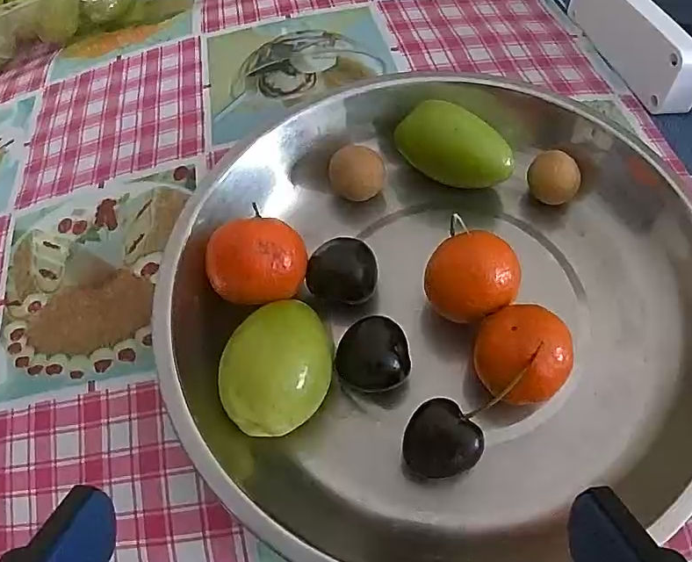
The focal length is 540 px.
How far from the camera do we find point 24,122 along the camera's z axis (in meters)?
0.316

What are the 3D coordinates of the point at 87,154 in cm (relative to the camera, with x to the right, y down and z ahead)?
(-15.2, -7.8, 28.9)

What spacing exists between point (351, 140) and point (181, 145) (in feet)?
0.319

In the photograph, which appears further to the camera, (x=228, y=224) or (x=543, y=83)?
(x=543, y=83)

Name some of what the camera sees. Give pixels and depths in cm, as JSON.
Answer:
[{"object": "metal plate", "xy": [675, 295], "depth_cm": 20.0}, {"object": "cherries", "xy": [443, 440], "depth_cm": 17.0}, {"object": "fruit plate", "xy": [647, 435], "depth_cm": 17.6}, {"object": "checked tablecloth", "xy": [131, 119], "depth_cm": 30.0}]

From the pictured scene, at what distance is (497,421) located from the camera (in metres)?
0.191

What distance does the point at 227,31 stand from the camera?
336 millimetres

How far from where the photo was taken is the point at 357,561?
14.3 centimetres

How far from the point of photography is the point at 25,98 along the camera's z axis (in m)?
0.329

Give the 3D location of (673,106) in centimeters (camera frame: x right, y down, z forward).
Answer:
(19.5, -10.9, 26.8)

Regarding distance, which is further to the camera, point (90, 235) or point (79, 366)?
point (90, 235)

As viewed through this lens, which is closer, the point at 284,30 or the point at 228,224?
the point at 228,224

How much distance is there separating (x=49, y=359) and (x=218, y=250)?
3.95 inches

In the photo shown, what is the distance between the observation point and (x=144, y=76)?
1.053 ft

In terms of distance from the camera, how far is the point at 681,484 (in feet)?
0.471

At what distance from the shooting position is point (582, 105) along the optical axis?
0.762 feet

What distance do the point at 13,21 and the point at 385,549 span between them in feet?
1.416

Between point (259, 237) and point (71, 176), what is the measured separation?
0.158 metres
